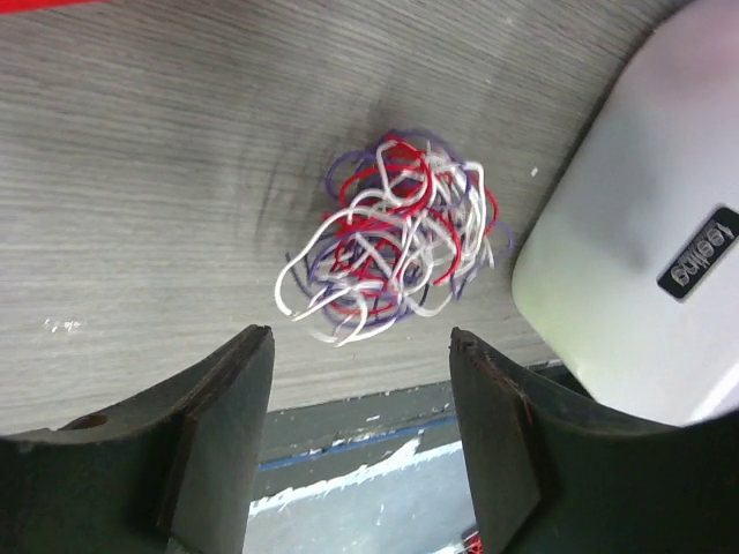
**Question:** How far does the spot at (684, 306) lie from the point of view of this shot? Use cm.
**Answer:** Roughly 21.3 centimeters.

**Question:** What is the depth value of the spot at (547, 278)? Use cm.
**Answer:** The depth is 29.2 centimeters.

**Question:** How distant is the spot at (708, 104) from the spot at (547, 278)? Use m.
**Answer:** 0.124 meters or so.

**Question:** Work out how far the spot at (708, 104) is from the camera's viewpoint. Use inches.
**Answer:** Its depth is about 8.3 inches.

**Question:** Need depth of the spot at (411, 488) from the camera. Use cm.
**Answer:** About 51.3 centimeters.

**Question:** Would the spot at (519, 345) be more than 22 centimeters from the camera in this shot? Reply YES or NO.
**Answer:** YES

